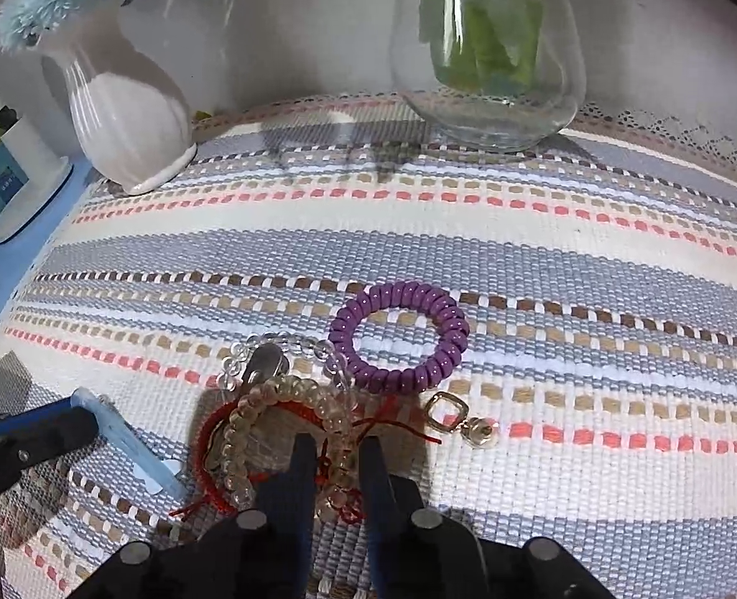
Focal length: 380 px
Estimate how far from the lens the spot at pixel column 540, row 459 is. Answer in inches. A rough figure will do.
5
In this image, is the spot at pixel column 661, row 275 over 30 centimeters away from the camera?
Nope.
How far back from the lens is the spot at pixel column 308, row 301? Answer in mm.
176
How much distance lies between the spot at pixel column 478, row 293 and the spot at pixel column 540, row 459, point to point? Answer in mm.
76
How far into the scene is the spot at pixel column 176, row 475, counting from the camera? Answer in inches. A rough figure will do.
5
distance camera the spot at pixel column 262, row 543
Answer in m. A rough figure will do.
0.07
